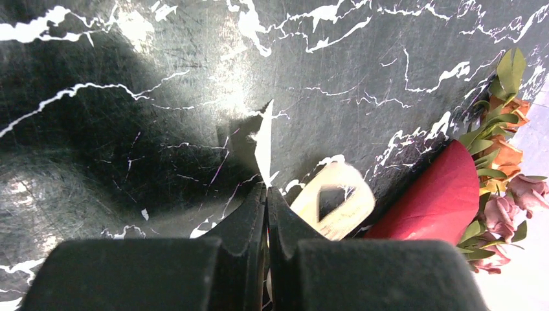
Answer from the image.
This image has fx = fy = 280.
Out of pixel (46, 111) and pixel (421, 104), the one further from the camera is pixel (421, 104).
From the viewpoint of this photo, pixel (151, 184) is 4 in away.
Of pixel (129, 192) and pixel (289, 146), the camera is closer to pixel (129, 192).
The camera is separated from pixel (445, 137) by 11 in.
